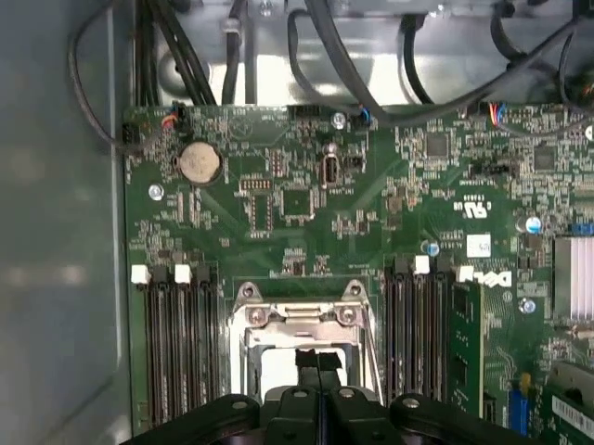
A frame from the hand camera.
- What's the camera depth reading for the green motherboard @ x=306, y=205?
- 19.4 cm
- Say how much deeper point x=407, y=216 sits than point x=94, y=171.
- 2.9 cm
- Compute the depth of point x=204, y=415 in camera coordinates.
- 10.0 cm
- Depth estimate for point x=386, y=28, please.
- 20.5 cm
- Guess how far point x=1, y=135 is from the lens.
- 11.3 cm
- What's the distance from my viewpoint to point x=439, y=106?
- 18.7 cm
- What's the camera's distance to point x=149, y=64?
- 20.3 cm
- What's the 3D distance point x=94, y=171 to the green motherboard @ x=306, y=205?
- 10.2 cm
